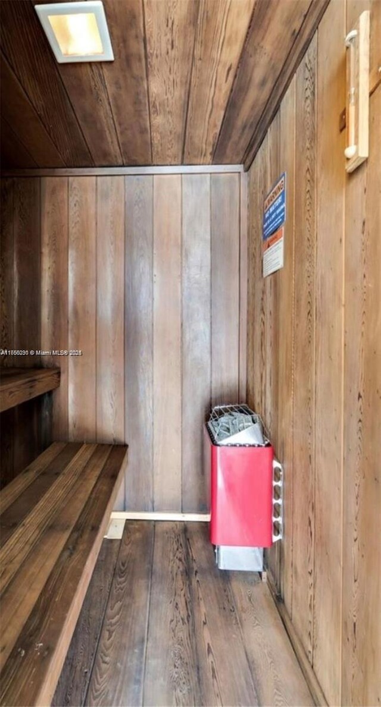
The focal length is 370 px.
[INFO] farther target (the wooden baseboard trim at pixel [161, 516], the warning sign): the wooden baseboard trim
[INFO] farther target (the spot at [156, 37], the spot at [122, 345]): the spot at [122, 345]
[INFO] farther target (the spot at [196, 71], the spot at [118, 402]): the spot at [118, 402]
